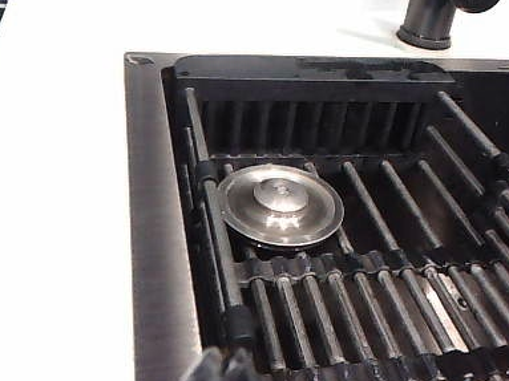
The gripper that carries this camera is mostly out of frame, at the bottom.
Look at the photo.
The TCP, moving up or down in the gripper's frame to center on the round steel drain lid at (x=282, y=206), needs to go 15.0 centimeters down.
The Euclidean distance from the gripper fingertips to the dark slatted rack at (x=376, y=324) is 25.8 centimeters.
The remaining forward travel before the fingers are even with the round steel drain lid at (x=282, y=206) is 25.3 centimeters.
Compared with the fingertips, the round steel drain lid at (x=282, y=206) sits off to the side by 0.6 centimeters to the right.
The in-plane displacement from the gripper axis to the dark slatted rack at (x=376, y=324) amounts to 5.9 centimeters to the right and 17.7 centimeters down.
